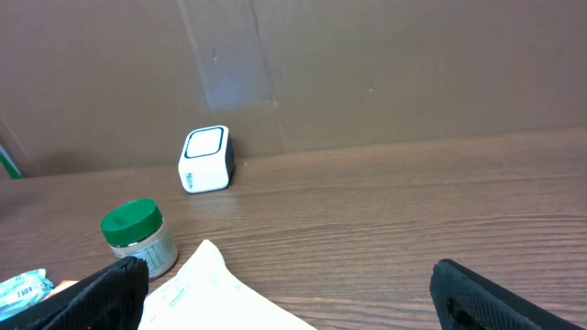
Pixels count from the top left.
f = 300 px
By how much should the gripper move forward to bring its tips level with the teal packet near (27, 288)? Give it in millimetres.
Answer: ~191 millimetres
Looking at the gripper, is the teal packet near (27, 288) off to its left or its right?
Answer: Left
